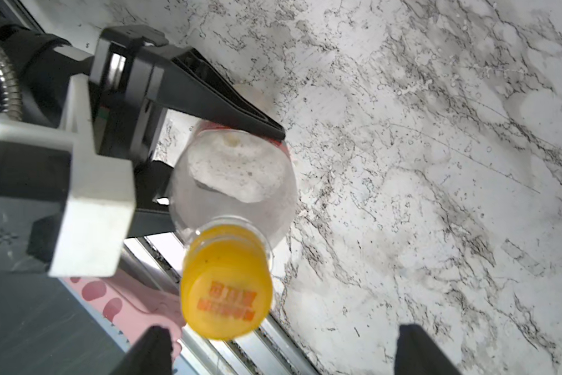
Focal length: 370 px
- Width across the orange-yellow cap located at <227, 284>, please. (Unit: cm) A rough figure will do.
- Somewhere near 3 cm.
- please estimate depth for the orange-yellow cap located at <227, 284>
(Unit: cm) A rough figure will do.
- It's roughly 12 cm from the lens.
